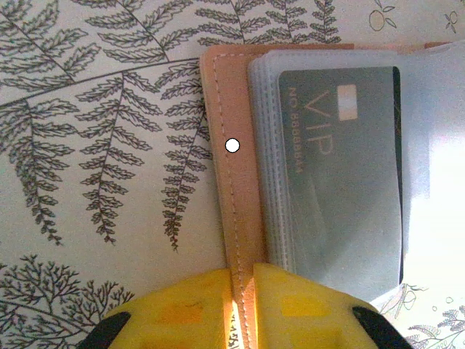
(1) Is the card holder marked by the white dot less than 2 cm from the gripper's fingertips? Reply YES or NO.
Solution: NO
